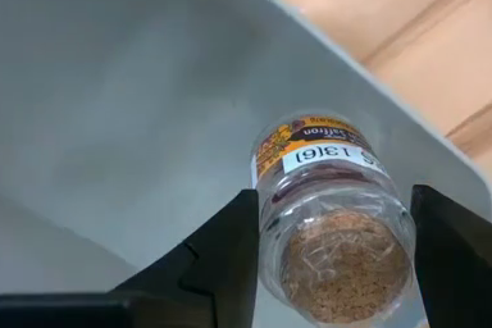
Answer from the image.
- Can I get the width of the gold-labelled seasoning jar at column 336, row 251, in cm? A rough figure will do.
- about 3cm
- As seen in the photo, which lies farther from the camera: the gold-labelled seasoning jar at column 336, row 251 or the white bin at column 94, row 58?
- the white bin
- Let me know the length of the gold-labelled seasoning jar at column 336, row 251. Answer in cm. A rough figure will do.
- about 6cm
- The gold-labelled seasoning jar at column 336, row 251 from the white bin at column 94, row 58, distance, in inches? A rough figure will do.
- about 5in
